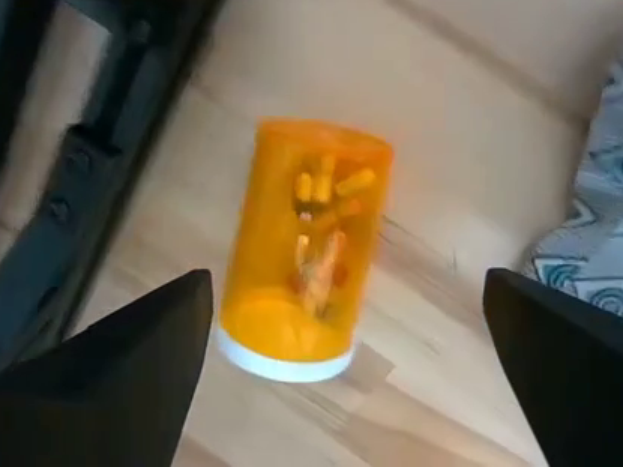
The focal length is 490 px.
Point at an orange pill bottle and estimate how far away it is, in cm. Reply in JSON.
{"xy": [299, 263], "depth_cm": 13.1}
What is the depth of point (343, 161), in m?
0.128
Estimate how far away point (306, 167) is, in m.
0.128
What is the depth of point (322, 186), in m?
0.128
